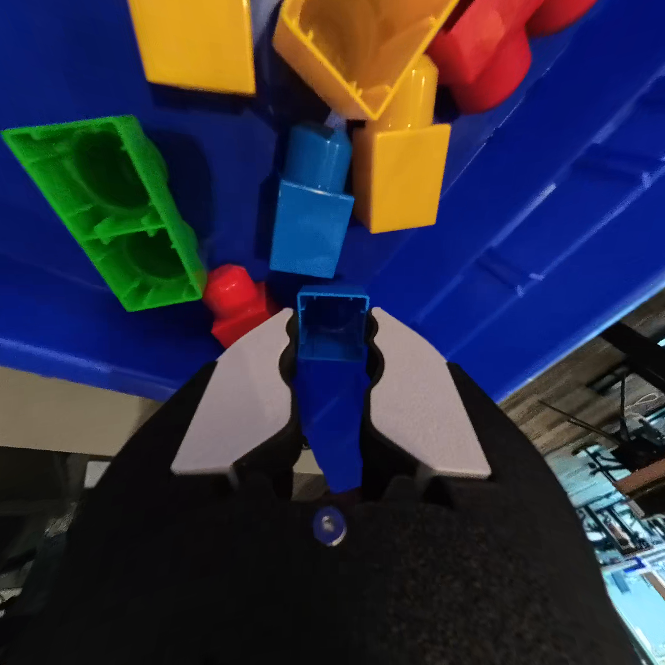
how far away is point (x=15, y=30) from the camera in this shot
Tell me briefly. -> About 9.2 centimeters.
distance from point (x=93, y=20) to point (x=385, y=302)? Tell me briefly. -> About 15.8 centimeters.
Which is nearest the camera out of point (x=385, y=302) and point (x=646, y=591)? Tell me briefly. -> The nearer one is point (x=385, y=302).
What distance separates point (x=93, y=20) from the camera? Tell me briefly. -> 9.4 centimeters from the camera.
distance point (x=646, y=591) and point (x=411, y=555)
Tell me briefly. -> approx 628.4 centimeters
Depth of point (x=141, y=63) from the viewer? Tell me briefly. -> Its depth is about 10.2 centimeters.
